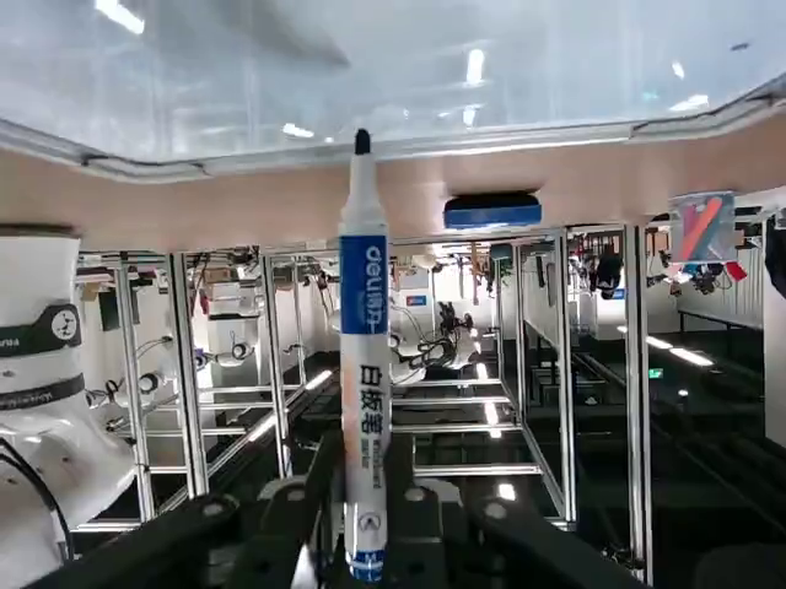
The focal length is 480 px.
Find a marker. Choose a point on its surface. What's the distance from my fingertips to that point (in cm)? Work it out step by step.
Where the fingertips would meet: at (369, 455), depth ≈ 15.6 cm
Marker: at (364, 227), depth ≈ 13.1 cm
Ahead = object depth - fingertip depth = 13.1 - 15.6 = -2.5 cm
Right of the fingertips ≈ 0.0 cm
Down from the fingertips ≈ -7.1 cm
Straight-line distance = √(ahead² + right² + down²) = √((-2.5)² + 0.0² + (-7.1)²) = 7.5 cm
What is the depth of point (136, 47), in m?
0.122
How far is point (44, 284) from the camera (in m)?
0.597
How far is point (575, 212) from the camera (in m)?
0.824
